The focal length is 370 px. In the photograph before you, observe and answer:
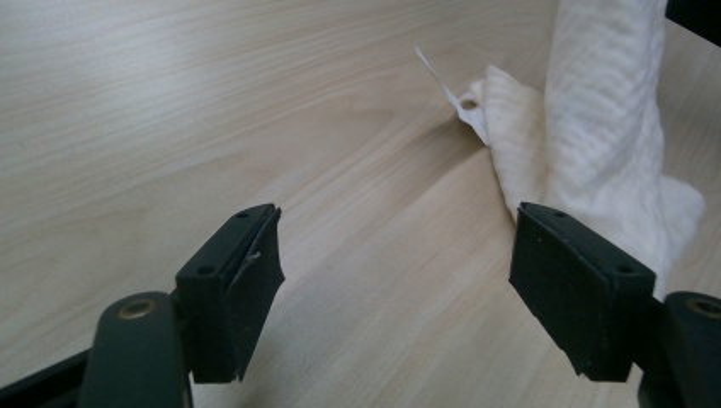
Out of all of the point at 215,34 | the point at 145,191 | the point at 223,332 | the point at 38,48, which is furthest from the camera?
the point at 215,34

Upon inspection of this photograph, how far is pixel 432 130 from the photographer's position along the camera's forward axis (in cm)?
20.9

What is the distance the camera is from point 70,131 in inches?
6.06

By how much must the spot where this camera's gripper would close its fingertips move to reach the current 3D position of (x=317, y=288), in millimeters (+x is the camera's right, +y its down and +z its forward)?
(-26, 24, 27)

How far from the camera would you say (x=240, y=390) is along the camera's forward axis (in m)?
0.116

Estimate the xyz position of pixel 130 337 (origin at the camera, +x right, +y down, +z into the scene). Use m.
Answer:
(-0.037, 0.021, 0.058)

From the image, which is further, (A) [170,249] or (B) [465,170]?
(B) [465,170]

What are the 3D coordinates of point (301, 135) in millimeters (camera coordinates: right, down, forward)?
(-29, -34, 184)

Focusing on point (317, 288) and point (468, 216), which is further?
point (468, 216)

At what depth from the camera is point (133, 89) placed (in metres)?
0.175

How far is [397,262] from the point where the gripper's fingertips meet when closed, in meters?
0.045

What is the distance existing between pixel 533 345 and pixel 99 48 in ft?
0.806

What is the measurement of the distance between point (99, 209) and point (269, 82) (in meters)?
0.105

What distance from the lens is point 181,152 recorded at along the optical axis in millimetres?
161

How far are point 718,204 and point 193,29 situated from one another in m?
0.338

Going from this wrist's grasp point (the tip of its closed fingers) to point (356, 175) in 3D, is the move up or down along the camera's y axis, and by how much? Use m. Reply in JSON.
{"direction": "up", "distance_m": 0.021}

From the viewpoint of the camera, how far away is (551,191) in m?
0.183

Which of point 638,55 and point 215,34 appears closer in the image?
point 638,55

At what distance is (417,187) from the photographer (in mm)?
181

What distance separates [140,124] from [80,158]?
0.028 metres

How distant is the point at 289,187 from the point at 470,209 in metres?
0.087

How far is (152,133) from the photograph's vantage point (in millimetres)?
163

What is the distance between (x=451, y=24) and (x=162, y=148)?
0.234 m

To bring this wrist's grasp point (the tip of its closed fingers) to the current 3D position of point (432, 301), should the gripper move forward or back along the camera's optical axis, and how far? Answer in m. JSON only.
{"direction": "forward", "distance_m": 0.035}

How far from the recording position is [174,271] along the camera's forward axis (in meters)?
0.132

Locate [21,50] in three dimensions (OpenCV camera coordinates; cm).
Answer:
(-16.0, -7.3, 17.3)

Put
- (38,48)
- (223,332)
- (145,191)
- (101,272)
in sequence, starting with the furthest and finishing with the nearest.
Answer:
(38,48), (145,191), (101,272), (223,332)
